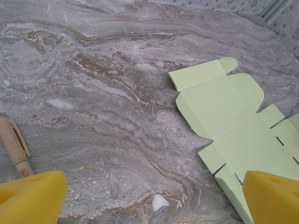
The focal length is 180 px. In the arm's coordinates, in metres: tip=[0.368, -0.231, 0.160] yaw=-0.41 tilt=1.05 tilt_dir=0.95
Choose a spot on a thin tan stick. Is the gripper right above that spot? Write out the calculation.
Thin tan stick: pixel (16, 149)
Spot straight below the gripper: (111, 207)
Gap right in the picture: about -0.111 m
Gap up in the picture: about 0.051 m
Picture right, in the arm's axes = (cos(yaw), sin(yaw)) = (cos(-0.41), sin(-0.41)) = (0.917, -0.399)
Picture up, in the arm's axes = (-sin(yaw), cos(yaw)) = (0.399, 0.917)
Move = gap right * picture right + gap up * picture up = -0.111 * (0.917, -0.399) + 0.051 * (0.399, 0.917) = (-0.081, 0.091) m
Goal = tip + move = (0.368, -0.231) + (-0.081, 0.091) = (0.287, -0.140) m
Length of the move = sqrt((-0.081)^2 + 0.091^2) = 0.122 m
Lined up (within 0.02 m)? 0.122 >= 0.02, so no
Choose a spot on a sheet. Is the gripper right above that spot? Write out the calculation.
Sheet: pixel (224, 107)
Spot straight below the gripper: (111, 207)
Gap right in the picture: about 0.192 m
Gap up in the picture: about 0.175 m
Picture right, in the arm's axes = (cos(yaw), sin(yaw)) = (cos(-0.41), sin(-0.41)) = (0.917, -0.399)
Picture up, in the arm's axes = (-sin(yaw), cos(yaw)) = (0.399, 0.917)
Move = gap right * picture right + gap up * picture up = 0.192 * (0.917, -0.399) + 0.175 * (0.399, 0.917) = (0.246, 0.084) m
Goal = tip + move = (0.368, -0.231) + (0.246, 0.084) = (0.614, -0.147) m
Length of the move = sqrt(0.246^2 + 0.084^2) = 0.260 m
Lined up (within 0.02 m)? 0.260 >= 0.02, so no
